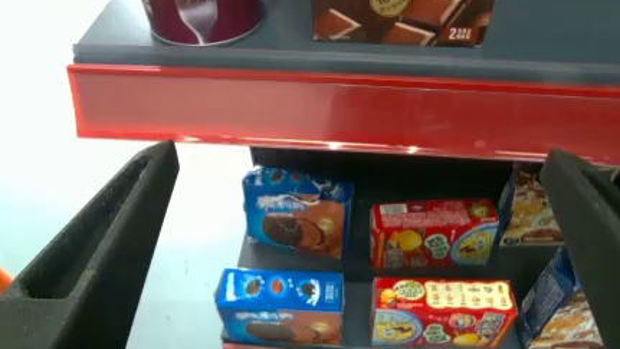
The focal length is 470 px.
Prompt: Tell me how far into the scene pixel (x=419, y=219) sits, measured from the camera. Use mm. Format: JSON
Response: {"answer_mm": 541}

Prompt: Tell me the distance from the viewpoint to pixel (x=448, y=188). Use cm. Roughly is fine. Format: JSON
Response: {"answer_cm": 59}

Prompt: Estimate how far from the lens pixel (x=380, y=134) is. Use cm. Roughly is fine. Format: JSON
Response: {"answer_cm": 24}

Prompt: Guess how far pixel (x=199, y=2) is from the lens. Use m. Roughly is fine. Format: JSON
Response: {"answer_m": 0.23}

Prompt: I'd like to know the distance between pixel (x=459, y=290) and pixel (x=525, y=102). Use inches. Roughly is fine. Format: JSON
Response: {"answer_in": 12}

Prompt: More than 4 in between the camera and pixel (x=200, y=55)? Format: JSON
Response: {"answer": true}

